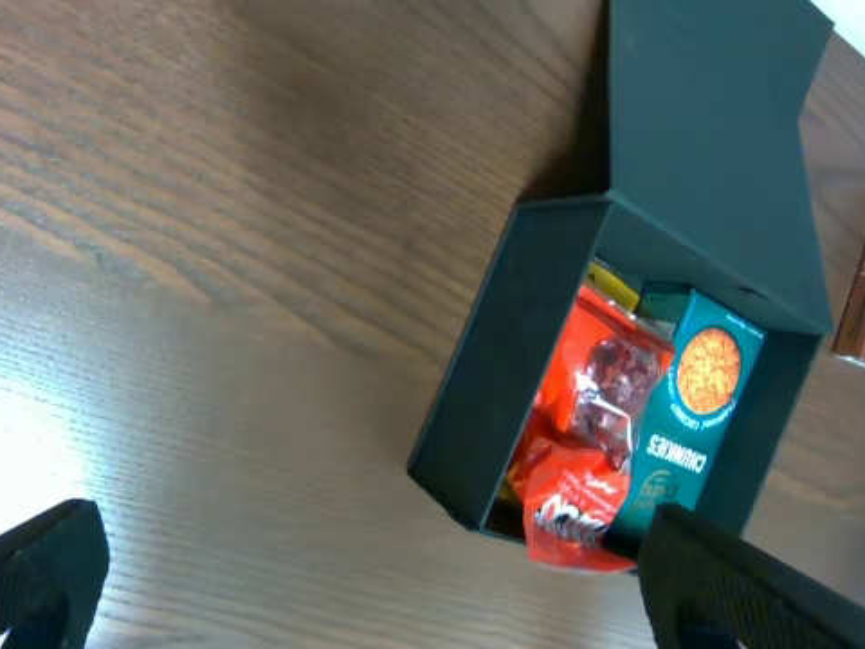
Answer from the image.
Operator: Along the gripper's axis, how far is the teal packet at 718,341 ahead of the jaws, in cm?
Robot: 26.4 cm
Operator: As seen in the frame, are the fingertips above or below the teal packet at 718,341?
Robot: below
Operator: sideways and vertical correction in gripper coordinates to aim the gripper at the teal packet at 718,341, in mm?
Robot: right by 227 mm, down by 103 mm
